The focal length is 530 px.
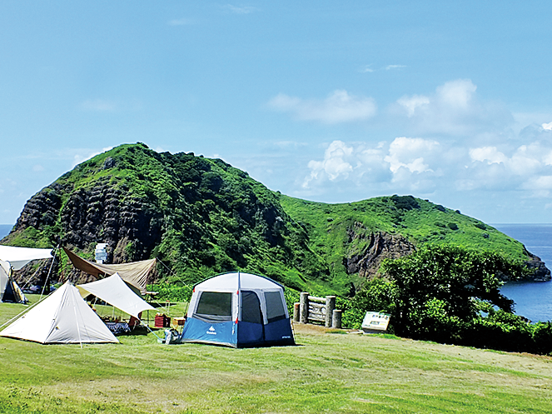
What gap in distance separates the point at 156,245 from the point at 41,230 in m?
14.1

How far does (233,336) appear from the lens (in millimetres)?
17984

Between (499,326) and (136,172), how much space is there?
51.0 m

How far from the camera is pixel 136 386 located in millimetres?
11785

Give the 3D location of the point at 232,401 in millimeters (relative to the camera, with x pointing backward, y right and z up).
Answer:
(-11123, -917, -4101)

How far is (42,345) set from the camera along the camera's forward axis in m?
16.1

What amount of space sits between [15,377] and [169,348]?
618 cm

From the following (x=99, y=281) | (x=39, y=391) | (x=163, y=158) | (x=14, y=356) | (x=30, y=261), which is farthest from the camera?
(x=163, y=158)

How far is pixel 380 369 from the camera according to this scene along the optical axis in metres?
15.5

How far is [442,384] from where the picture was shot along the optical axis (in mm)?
13877

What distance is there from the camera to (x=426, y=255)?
2439 centimetres

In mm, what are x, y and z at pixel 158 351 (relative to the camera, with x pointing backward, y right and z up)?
(-16537, -3697, -4561)

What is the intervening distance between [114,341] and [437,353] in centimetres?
1129

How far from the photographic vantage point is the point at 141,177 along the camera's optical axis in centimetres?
6476

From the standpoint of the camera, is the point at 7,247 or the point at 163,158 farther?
the point at 163,158

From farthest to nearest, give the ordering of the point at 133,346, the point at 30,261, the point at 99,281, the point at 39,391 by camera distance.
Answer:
1. the point at 30,261
2. the point at 99,281
3. the point at 133,346
4. the point at 39,391

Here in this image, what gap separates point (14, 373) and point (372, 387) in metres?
8.44

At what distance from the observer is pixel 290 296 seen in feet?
113

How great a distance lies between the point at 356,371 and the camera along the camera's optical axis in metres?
15.0

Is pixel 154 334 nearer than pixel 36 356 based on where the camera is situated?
No

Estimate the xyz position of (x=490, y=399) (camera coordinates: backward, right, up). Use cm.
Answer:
(-1239, 503, -451)

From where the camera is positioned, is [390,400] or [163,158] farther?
[163,158]

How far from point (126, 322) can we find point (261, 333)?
222 inches
